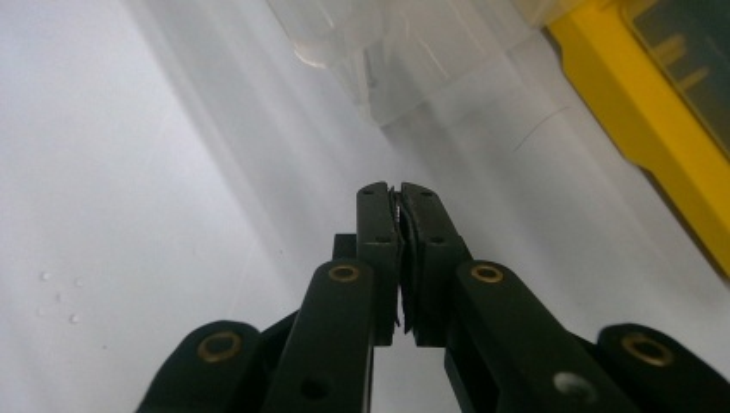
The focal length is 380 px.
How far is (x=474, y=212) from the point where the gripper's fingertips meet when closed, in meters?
0.061

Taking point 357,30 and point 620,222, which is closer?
point 357,30

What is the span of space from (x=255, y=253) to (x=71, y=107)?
0.350ft

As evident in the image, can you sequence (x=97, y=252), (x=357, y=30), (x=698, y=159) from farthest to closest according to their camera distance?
(x=97, y=252), (x=698, y=159), (x=357, y=30)

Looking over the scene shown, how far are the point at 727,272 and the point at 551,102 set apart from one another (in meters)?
0.096

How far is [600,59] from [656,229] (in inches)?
3.02

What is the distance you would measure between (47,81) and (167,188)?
0.075 m

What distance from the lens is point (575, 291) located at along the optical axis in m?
0.156

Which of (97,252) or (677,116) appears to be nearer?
(677,116)

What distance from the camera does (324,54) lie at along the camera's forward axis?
7.0 cm

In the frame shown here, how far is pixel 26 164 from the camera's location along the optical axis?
0.535 ft

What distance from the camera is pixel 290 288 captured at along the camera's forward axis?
15.8cm

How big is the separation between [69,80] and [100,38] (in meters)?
0.023

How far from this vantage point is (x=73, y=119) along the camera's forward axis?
0.542 feet

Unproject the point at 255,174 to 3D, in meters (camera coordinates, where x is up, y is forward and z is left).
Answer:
(0.014, 0.163, 0.047)

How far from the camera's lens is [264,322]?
0.511ft

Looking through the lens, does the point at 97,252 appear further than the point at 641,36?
Yes

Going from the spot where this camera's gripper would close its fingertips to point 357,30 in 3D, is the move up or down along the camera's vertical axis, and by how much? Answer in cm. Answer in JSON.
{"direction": "up", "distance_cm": 3.8}

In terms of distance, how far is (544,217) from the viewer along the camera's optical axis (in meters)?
0.160

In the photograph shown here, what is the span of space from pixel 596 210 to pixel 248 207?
0.150 m

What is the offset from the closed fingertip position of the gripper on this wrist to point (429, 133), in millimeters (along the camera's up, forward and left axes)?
(39, 52, -20)

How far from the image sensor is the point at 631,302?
15.6cm

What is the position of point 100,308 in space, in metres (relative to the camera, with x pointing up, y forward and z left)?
(-0.043, 0.157, 0.111)

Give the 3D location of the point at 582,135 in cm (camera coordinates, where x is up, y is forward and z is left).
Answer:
(3.1, 16.4, -9.6)

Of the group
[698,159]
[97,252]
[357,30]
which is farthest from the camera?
[97,252]

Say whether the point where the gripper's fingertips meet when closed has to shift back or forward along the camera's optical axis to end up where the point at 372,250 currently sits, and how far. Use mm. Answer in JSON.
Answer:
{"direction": "back", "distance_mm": 39}

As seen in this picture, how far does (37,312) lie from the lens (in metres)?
0.157
